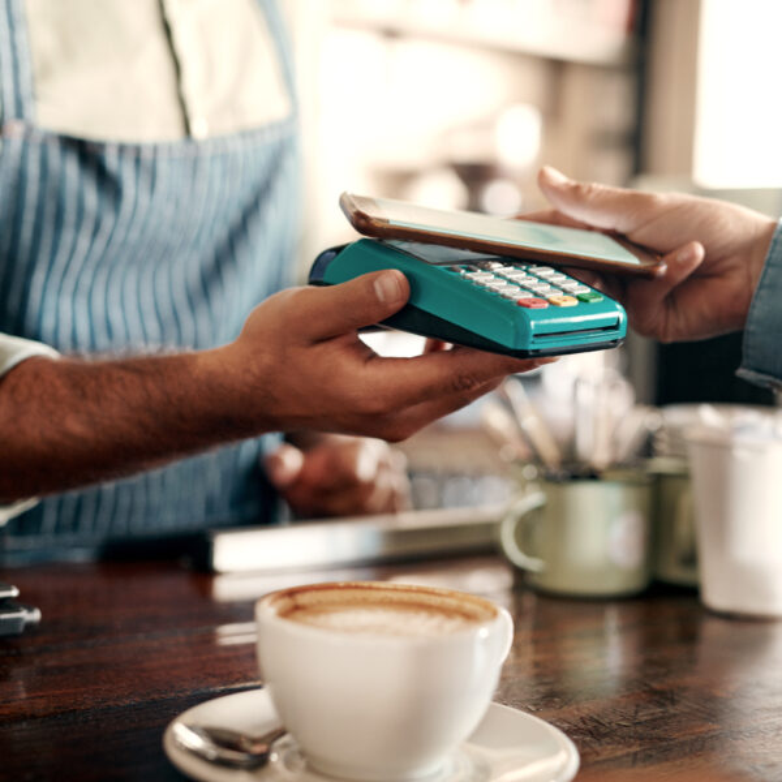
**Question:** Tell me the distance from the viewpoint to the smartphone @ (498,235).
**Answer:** about 79.7 cm

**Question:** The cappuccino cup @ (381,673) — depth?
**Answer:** about 59.7 cm

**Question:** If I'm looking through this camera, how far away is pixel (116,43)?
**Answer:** about 117.5 cm

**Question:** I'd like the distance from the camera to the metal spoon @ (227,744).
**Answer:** about 62.5 cm

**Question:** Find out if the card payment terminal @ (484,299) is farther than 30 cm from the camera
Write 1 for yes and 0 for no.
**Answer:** 1

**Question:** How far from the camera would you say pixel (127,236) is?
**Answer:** about 116.0 cm

